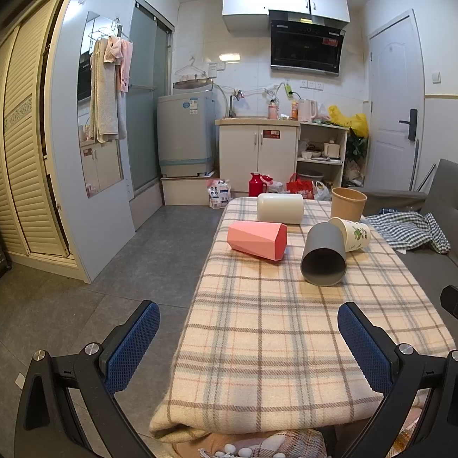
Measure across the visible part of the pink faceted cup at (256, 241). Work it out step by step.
Physical size ≈ 5.8 cm
Edge pixels: (255, 255), (258, 221)
Apparent size = sqrt((258 - 255)^2 + (255 - 221)^2) = 34 px
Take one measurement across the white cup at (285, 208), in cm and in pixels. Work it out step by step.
Physical size ≈ 10.5 cm
Edge pixels: (257, 207), (304, 209)
Apparent size = sqrt((304 - 257)^2 + (209 - 207)^2) = 47 px
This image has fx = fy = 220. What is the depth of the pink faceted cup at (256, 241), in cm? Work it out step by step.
Depth = focal length * physical size / apparent size = 220 * 5.8 / 34 = 37.5 cm
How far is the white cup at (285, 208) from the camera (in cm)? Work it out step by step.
Depth = focal length * physical size / apparent size = 220 * 10.5 / 47 = 49.1 cm
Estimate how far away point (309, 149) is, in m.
1.977
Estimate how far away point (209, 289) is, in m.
0.310
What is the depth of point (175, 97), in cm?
150.0
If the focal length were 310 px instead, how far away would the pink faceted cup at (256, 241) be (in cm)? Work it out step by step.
Depth = focal length * physical size / apparent size = 310 * 5.8 / 34 = 52.9 cm
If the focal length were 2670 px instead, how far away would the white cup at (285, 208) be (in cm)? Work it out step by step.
Depth = focal length * physical size / apparent size = 2670 * 10.5 / 47 = 596.5 cm
